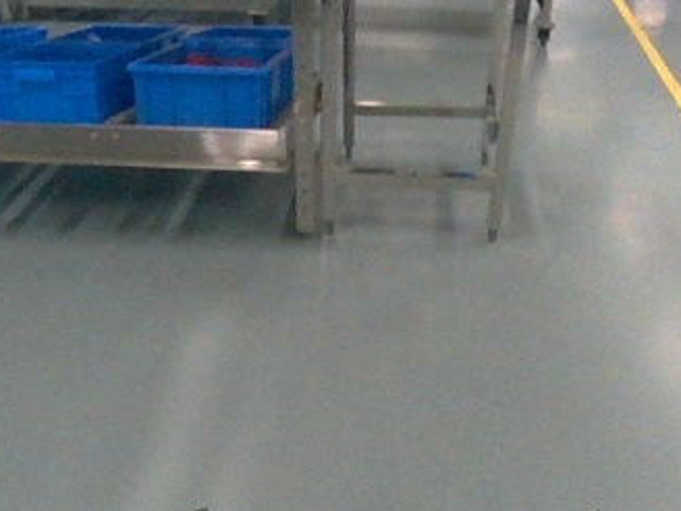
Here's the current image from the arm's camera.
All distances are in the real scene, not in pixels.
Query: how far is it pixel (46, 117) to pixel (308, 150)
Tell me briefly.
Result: Approximately 69 cm.
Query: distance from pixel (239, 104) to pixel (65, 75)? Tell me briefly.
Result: ~46 cm
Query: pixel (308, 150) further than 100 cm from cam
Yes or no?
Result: Yes.
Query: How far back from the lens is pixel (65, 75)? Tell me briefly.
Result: About 221 cm from the camera.
